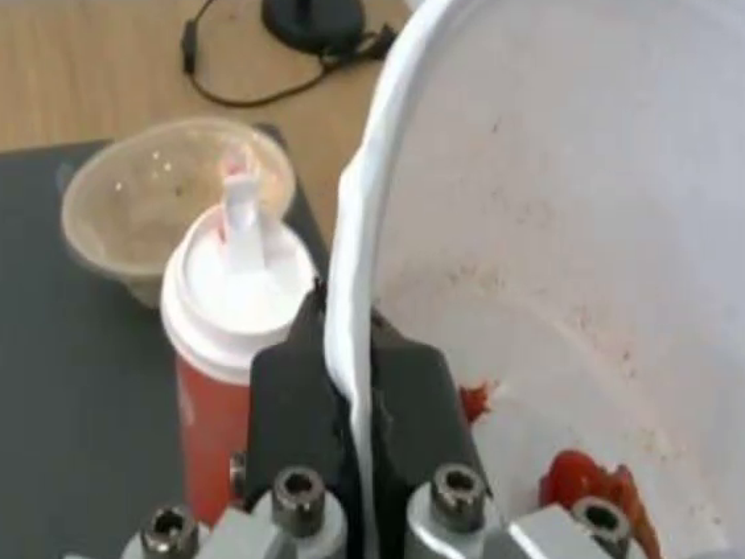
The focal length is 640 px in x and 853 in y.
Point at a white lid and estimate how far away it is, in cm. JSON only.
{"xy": [239, 272], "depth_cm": 34.0}
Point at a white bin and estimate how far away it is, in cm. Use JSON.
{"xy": [649, 210], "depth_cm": 19.8}
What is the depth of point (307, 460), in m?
0.096
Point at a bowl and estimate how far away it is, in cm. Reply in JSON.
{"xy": [134, 200], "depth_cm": 58.6}
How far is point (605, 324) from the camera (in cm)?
21.1
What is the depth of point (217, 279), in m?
0.339
